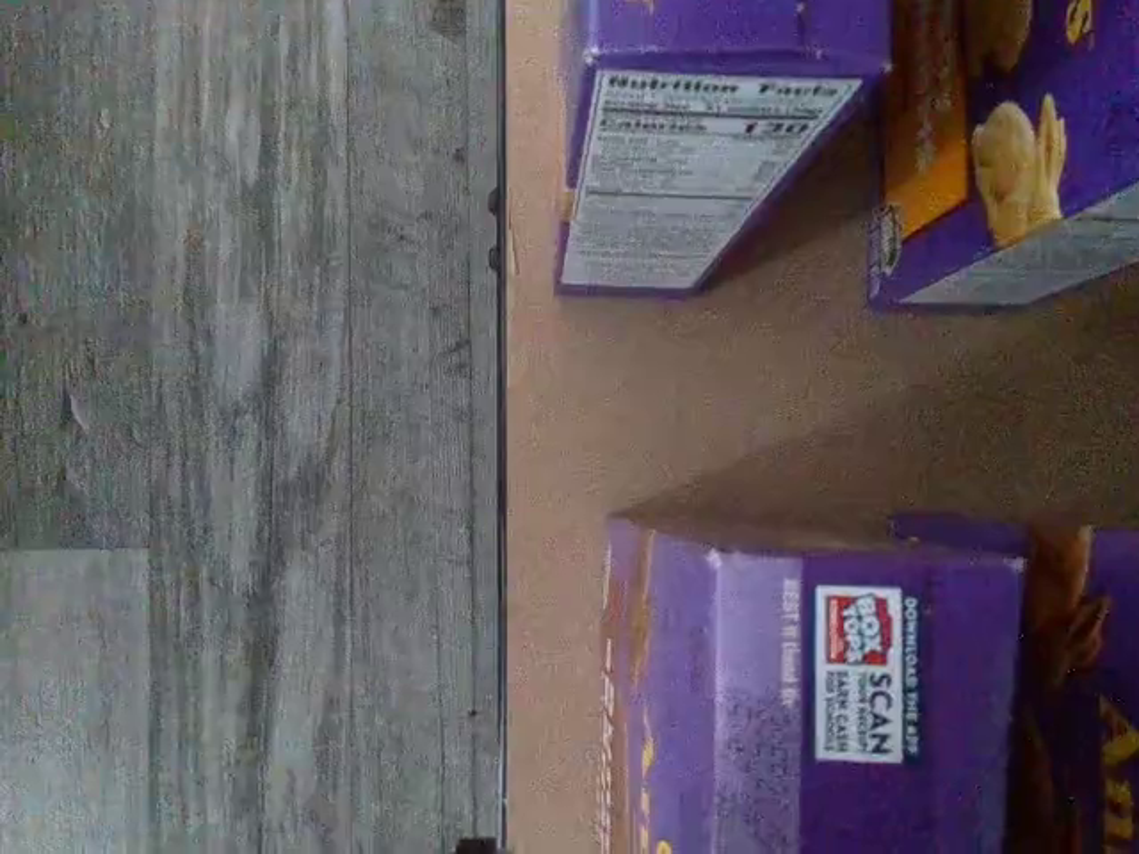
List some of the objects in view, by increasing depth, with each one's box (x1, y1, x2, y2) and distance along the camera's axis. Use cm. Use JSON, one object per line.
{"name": "purple cracker box", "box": [598, 520, 1023, 854], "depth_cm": 15.3}
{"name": "purple cracker box", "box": [557, 0, 890, 294], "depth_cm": 18.4}
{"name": "purple cracker box", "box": [870, 0, 1139, 308], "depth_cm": 25.6}

